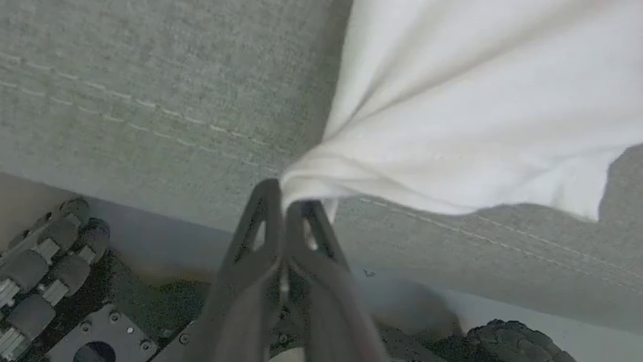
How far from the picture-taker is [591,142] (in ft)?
0.501

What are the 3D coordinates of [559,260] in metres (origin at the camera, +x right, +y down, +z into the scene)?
(0.098, 0.033, 0.197)

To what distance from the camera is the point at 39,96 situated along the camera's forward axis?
9.9cm

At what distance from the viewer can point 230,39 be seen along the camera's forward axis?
0.108 meters

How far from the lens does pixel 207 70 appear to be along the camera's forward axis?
110 millimetres

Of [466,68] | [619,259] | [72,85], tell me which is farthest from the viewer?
[619,259]

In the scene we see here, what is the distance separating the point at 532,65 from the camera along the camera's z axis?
0.135 meters

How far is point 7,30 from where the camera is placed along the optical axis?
8.9 cm

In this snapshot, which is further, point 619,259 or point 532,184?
point 619,259

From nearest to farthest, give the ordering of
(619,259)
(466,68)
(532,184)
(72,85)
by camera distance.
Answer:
1. (72,85)
2. (466,68)
3. (532,184)
4. (619,259)

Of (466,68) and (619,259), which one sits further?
(619,259)

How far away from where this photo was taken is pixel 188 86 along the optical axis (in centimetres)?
11.0

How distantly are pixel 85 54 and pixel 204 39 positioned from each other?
1.11 inches

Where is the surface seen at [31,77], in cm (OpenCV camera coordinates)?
(-6.8, -2.4, 9.6)

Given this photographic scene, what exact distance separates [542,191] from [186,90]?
11.8 centimetres

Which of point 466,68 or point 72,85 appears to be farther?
point 466,68

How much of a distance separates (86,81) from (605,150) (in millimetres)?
163

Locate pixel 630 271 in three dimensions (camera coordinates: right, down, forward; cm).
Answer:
(13.8, 4.0, 21.6)

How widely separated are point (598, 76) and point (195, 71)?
0.124 m

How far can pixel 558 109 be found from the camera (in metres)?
0.145

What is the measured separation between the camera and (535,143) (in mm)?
144

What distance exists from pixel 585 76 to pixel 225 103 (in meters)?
0.111

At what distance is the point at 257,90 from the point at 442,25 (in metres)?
0.053
